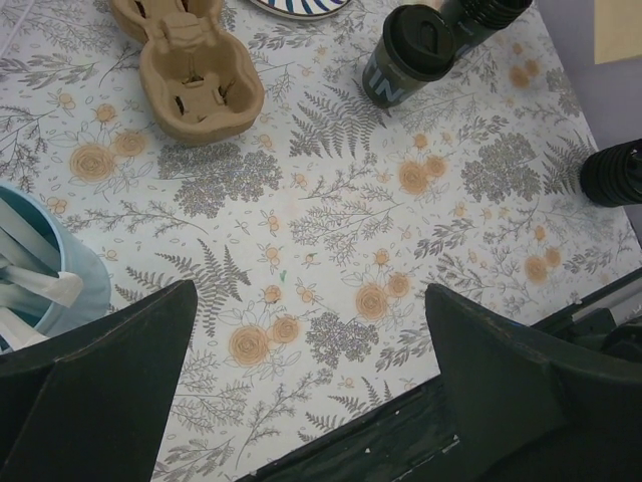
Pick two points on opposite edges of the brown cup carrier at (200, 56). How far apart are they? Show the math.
Actual span ≈ 10.4 cm
Edges: (141, 80), (239, 41)
Span in the image = √((239 − 141)² + (80 − 41)²) = 105 px
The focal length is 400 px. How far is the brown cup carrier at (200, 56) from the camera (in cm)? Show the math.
Distance = focal length × actual span ÷ span in the image = 400 × 10.4 ÷ 105 = 39.6 cm
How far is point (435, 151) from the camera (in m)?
0.528
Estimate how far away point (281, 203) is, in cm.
44.1
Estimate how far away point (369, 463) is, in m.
0.416
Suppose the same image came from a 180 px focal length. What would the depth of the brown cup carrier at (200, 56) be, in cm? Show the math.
Distance = focal length × actual span ÷ span in the image = 180 × 10.4 ÷ 105 = 17.8 cm
